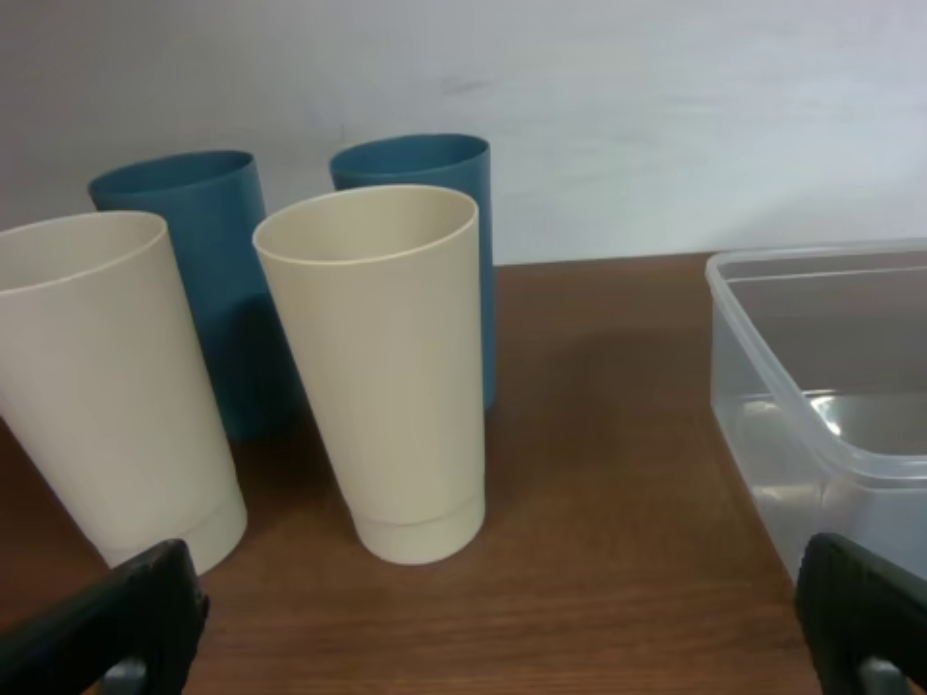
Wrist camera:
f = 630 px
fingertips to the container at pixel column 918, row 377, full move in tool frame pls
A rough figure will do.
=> The gripper should go 26 cm right, 12 cm down and 27 cm forward.
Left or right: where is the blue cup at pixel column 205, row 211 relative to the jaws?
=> For the blue cup at pixel column 205, row 211, it's left.
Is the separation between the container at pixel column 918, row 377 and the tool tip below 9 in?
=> no
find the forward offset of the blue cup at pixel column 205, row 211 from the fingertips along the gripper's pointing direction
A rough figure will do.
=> Around 26 cm forward.
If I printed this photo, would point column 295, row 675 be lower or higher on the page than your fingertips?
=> Point column 295, row 675 is lower in the photo.
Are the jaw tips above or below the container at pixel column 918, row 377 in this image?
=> In the image, the jaw tips are below the container at pixel column 918, row 377.
